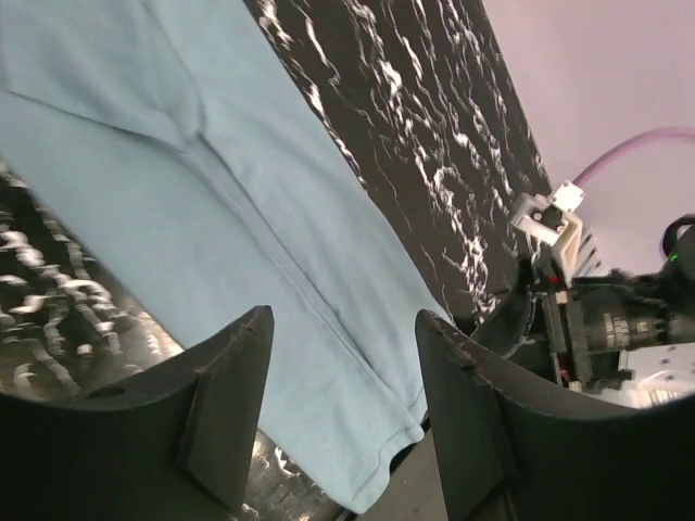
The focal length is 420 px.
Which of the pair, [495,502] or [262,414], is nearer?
[495,502]

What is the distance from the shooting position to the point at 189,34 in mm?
368

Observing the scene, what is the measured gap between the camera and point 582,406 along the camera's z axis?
0.227 feet

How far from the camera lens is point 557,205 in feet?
1.027

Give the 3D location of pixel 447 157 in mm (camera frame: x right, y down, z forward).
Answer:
(134, -144, 573)

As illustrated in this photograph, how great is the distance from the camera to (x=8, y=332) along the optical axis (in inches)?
11.34

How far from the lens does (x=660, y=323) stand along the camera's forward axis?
308mm

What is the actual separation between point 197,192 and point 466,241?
366 millimetres

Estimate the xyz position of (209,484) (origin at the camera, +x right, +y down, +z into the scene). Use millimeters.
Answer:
(-29, 45, 87)

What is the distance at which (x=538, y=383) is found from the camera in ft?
0.278

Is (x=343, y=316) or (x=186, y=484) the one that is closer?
(x=186, y=484)

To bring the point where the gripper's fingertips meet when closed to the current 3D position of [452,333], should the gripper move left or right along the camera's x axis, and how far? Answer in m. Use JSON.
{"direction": "right", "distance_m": 0.030}

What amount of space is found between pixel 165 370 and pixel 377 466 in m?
0.434

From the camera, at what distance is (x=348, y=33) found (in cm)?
48.6

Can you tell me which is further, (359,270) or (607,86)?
(607,86)

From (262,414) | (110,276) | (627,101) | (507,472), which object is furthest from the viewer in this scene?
(627,101)

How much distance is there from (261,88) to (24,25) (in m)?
0.183

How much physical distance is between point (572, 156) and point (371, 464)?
23.84 inches

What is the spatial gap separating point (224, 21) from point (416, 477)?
1.731 ft

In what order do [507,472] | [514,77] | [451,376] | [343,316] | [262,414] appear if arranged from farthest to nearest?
[514,77] > [343,316] > [262,414] > [451,376] > [507,472]

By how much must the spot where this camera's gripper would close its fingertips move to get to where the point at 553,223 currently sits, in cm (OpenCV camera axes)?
(15.5, -5.0, 16.7)

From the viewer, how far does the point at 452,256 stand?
56.4cm

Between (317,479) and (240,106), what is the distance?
1.215 ft

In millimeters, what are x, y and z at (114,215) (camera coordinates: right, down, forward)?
(-185, -39, 331)

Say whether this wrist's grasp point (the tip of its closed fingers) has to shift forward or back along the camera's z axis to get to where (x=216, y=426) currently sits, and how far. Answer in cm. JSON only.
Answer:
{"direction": "back", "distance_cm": 5.8}

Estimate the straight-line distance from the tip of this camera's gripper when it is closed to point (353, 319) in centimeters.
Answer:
31.4

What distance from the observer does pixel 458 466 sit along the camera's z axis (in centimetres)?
9.6
